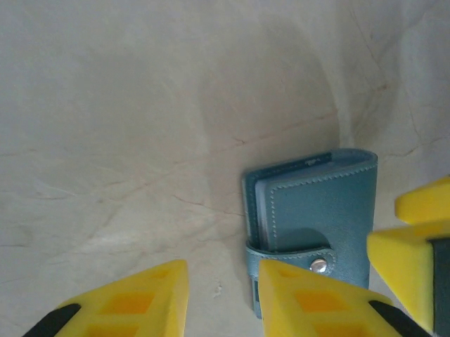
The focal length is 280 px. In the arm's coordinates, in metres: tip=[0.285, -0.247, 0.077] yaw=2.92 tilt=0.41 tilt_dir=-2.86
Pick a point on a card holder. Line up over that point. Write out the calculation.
Card holder: pixel (310, 205)
Spot straight below the gripper: (183, 210)
Gap right in the image ~ 0.062 m
Gap up in the image ~ 0.003 m
Image right, in the arm's axes = (cos(yaw), sin(yaw)) = (cos(2.92), sin(2.92)) = (-0.976, 0.220)
Image up, in the arm's axes = (-sin(yaw), cos(yaw)) = (-0.220, -0.976)
Move = gap right * image right + gap up * image up = 0.062 * (-0.976, 0.220) + 0.003 * (-0.220, -0.976) = (-0.061, 0.011) m
Target = tip + move = (0.285, -0.247) + (-0.061, 0.011) = (0.224, -0.236) m
Distance to move = sqrt((-0.061)**2 + 0.011**2) = 0.062 m
Lined up before the move (within 0.02 m)? 0.062 >= 0.02, so no
